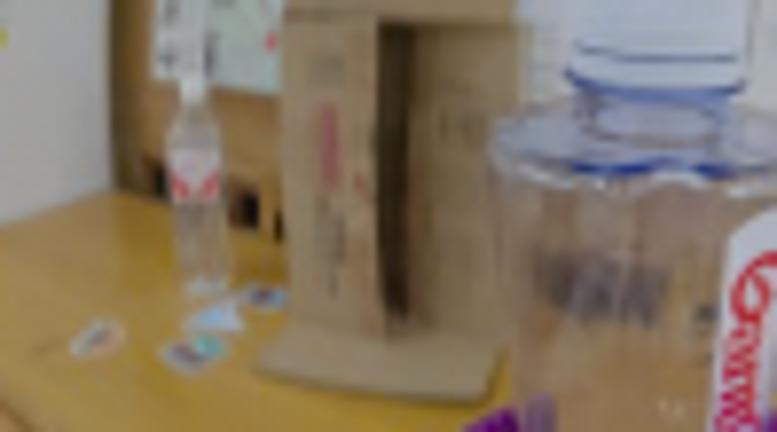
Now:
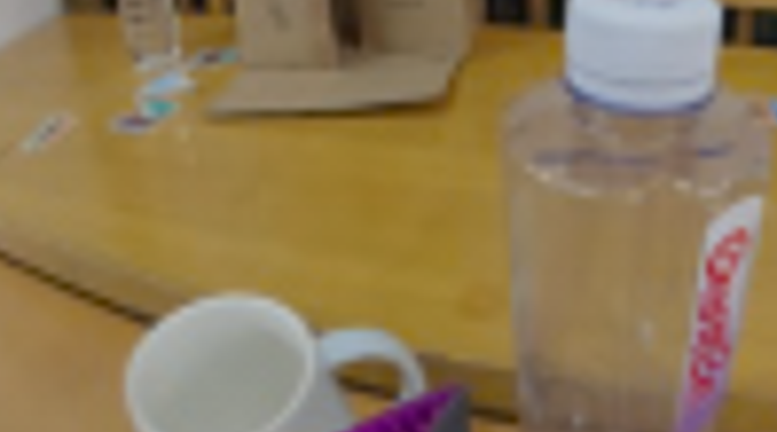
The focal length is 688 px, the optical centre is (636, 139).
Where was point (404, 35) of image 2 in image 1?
[449, 319]
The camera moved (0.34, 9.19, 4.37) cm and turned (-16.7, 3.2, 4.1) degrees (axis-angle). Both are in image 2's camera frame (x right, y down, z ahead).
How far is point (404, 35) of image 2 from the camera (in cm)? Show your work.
In image 1: (449, 319)
Lens distortion: too large to triangulate
Depth ≈ 59.7 cm
